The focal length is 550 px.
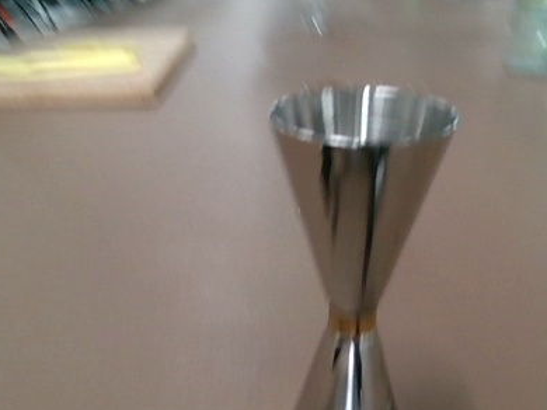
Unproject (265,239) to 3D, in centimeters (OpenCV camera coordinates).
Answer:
(-0.4, 2.0, 31.4)

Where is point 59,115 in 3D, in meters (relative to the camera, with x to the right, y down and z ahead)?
(-0.206, -0.085, 0.544)

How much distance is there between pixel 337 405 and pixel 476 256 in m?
0.150

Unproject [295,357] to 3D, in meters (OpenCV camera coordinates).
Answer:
(0.009, 0.063, 0.222)

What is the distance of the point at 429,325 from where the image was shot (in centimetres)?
23.8

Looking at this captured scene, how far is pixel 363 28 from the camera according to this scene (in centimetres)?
104.2

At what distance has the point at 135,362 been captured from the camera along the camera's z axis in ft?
0.725

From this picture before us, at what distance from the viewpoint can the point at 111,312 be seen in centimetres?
25.3

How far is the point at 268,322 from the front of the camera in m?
0.243

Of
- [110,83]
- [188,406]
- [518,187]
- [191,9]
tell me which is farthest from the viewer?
[191,9]

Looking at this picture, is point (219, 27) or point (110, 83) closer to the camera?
point (110, 83)

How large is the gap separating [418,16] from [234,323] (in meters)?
1.129

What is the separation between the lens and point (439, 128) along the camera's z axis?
0.140m

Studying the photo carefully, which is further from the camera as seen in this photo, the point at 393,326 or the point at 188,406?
the point at 393,326

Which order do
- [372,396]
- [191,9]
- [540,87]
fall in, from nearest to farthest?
[372,396], [540,87], [191,9]

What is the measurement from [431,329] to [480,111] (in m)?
0.369

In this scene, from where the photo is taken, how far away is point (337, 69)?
0.724m

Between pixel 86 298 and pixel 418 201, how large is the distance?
0.615 ft

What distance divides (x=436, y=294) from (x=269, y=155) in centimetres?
21.3

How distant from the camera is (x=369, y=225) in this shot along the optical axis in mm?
131

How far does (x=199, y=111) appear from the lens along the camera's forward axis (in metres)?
0.551

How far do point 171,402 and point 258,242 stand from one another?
0.412ft

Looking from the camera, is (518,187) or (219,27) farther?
(219,27)
